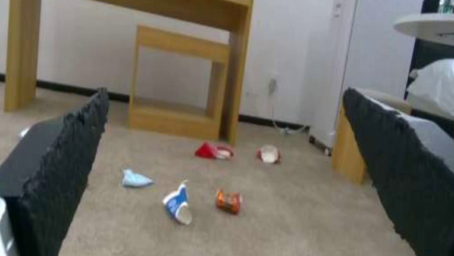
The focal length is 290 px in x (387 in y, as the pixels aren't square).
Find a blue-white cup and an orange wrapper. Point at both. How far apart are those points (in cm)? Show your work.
Blue-white cup: at (178, 203), depth ≈ 97.8 cm
Orange wrapper: at (228, 200), depth ≈ 106.9 cm
Difference across the image ≈ 17.8 cm
Depth difference = 106.9 - 97.8 = 9.1 cm
Distance = √(difference across the image² + depth difference²) = √(17.8² + 9.1²) = 20.0 cm
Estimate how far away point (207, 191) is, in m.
1.191
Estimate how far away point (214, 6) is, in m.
1.986
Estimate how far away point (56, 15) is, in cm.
211.1
